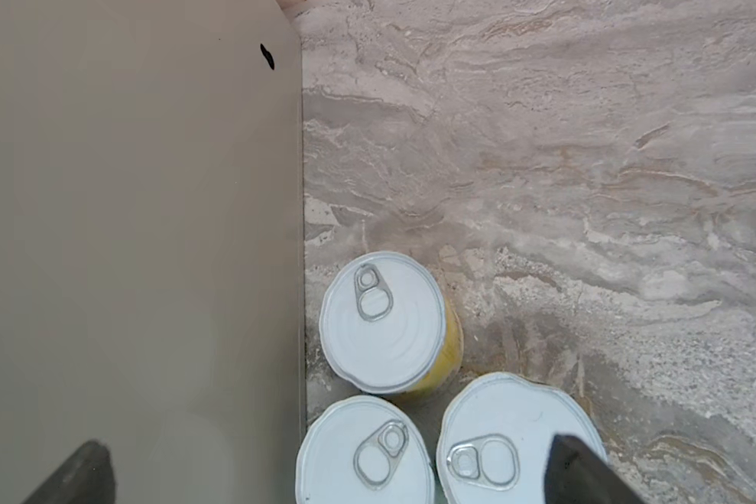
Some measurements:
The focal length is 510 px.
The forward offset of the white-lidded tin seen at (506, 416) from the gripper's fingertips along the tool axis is 4.3 in.
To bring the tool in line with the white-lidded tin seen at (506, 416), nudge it right.
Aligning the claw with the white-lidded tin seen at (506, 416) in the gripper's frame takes 3.6 in right and 4.8 in down.
